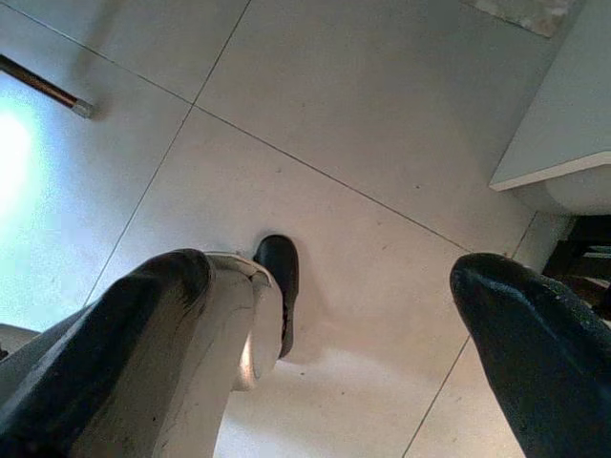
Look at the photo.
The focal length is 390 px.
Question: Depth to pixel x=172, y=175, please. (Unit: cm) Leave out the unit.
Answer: 64.6

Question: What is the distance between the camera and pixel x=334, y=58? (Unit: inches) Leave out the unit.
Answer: 24.8

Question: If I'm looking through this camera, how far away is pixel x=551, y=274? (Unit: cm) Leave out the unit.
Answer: 60.0

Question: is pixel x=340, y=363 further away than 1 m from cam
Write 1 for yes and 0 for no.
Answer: 0

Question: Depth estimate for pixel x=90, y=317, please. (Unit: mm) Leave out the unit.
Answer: 69

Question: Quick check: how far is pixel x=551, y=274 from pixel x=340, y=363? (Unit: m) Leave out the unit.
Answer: 0.360

